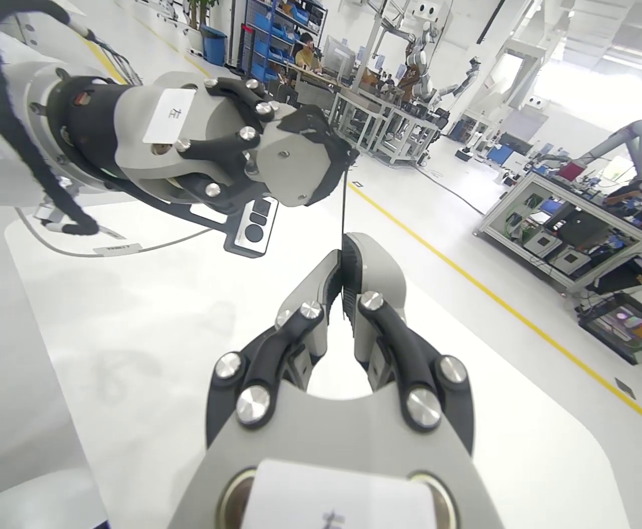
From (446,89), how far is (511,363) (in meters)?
4.335

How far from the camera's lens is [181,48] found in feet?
13.169

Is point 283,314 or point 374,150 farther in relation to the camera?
point 374,150

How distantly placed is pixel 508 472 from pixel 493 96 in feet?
23.281

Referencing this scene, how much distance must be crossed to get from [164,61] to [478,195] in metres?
5.793

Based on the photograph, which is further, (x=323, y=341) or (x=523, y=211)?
(x=523, y=211)

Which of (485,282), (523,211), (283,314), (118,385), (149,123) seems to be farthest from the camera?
(523,211)

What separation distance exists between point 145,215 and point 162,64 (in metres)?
4.306

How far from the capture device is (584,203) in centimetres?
242.7

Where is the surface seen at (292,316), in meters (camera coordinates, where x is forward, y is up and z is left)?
(0.080, -0.025, 0.017)

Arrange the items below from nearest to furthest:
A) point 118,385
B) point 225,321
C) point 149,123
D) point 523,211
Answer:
1. point 149,123
2. point 118,385
3. point 225,321
4. point 523,211

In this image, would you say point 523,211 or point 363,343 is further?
point 523,211

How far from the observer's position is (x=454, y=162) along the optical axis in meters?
5.677

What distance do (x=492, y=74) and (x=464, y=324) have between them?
6.172 meters

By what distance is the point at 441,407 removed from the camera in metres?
0.061

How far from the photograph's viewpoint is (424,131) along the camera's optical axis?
4.207 meters

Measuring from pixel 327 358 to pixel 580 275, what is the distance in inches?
141.13

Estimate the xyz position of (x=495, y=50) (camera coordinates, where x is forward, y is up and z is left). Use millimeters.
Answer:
(4465, 3940, -3093)

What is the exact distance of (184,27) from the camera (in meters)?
4.340

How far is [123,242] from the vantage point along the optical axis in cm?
39.3

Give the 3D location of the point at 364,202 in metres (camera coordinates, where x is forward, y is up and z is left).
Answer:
(2.569, 0.518, -0.280)

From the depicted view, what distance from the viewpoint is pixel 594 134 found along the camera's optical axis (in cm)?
403.5

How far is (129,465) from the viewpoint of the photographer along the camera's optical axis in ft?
0.731
